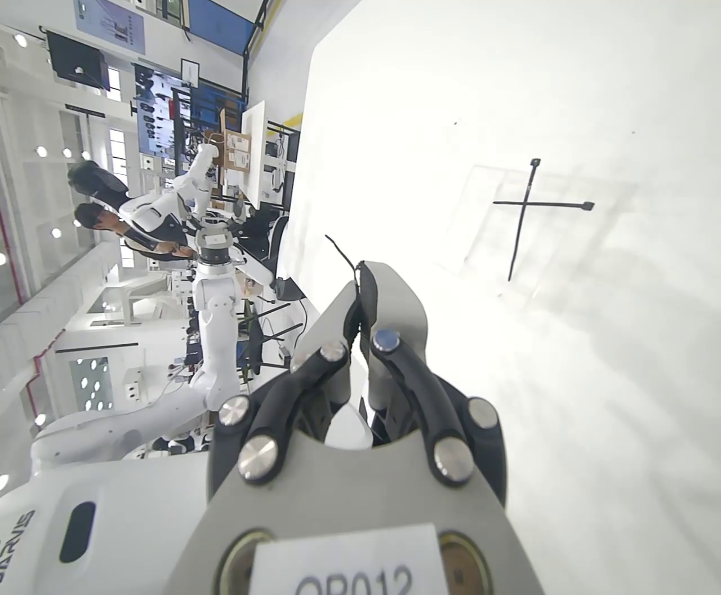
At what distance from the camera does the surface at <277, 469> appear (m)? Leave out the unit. 0.057
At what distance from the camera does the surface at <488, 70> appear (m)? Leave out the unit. 0.246
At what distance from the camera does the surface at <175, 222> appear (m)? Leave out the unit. 1.595
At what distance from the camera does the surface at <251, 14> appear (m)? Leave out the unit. 3.475
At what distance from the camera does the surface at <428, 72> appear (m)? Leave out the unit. 0.312
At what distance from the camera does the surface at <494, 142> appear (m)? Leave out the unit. 0.242
